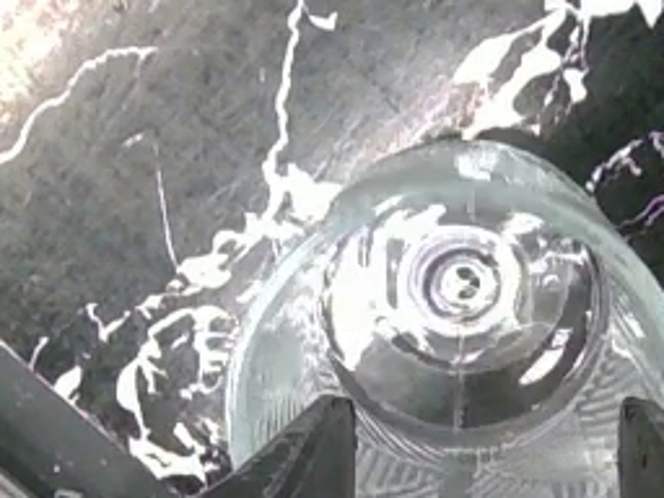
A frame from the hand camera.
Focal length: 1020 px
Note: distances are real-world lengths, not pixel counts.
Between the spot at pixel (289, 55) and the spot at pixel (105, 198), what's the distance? 2.4 in
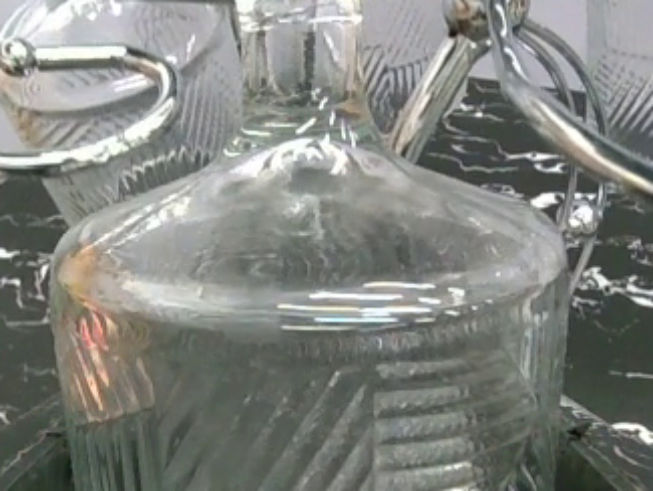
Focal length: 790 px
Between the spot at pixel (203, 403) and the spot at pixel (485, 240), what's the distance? 1.4 in
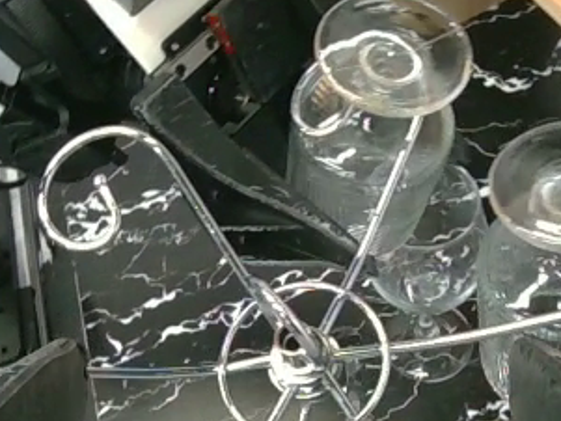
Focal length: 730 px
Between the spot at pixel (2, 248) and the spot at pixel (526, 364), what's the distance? 24.6 in
